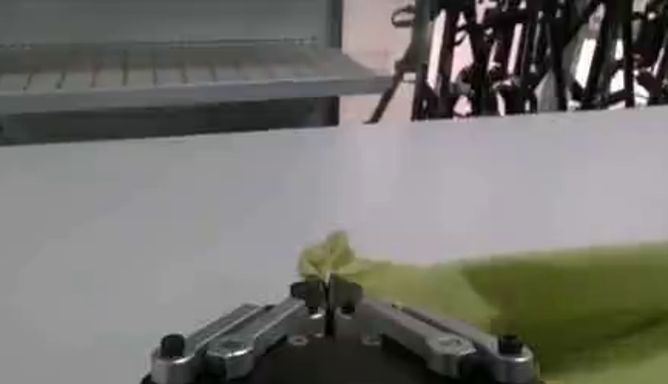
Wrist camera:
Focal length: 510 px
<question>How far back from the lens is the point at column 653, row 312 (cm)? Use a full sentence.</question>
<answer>Seen from the camera, the point at column 653, row 312 lies at a depth of 27.1 cm.</answer>
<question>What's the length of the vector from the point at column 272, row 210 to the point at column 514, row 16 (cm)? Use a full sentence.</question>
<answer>From the point at column 272, row 210 to the point at column 514, row 16 it is 109.7 cm.</answer>
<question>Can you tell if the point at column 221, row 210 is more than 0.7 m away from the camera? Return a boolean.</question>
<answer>False</answer>
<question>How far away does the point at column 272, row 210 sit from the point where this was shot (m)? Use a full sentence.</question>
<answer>The z-distance from the camera to the point at column 272, row 210 is 0.405 m.</answer>
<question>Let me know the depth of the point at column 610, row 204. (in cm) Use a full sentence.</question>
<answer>The point at column 610, row 204 sits 46.1 cm from the camera.</answer>
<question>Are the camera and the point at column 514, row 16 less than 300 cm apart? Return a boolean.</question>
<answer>True</answer>
